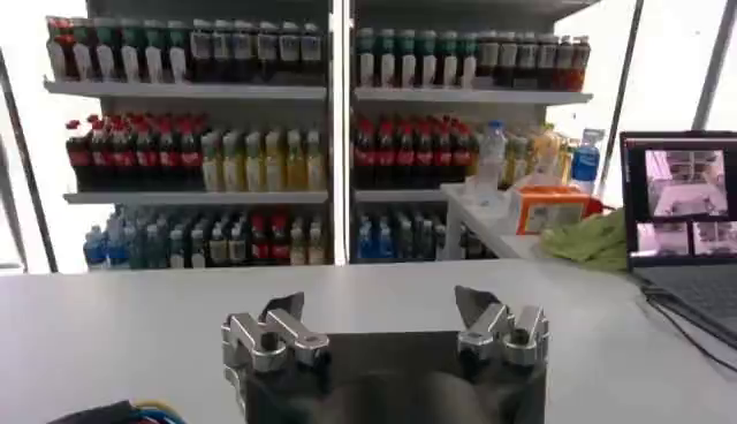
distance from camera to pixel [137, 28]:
121 centimeters
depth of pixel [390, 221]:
155 centimeters
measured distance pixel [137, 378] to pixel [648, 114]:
257 centimeters
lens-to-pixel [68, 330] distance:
47 centimeters
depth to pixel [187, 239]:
139 centimeters
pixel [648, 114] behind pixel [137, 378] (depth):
170 centimeters
